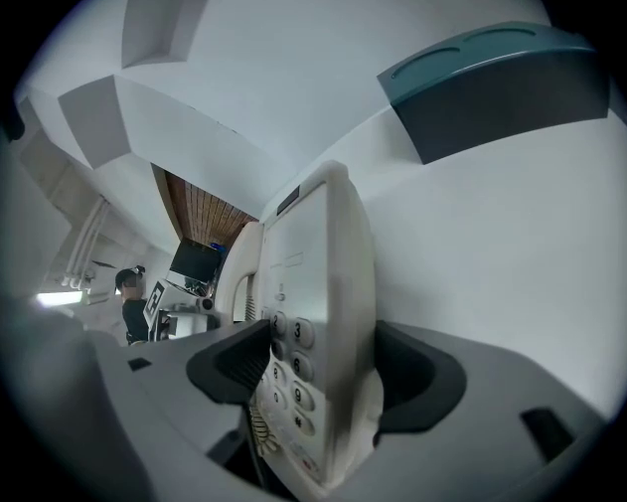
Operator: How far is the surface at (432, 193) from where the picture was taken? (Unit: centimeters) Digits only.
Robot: 10.2
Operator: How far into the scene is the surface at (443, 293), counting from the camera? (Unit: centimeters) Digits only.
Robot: 7.8
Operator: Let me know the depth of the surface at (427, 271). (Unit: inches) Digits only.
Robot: 3.6
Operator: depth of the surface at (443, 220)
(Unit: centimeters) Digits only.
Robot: 9.1
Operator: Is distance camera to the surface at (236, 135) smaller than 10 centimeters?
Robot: No.
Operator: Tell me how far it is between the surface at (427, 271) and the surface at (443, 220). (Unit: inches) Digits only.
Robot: 1.6
